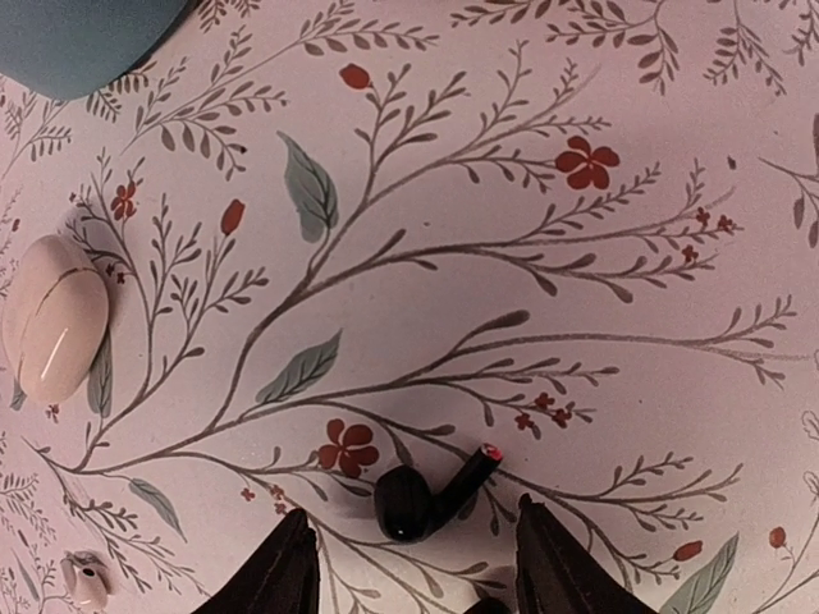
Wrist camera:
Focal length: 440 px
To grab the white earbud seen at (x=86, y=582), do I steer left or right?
left
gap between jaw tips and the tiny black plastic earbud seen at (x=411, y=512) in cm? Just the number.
0.8
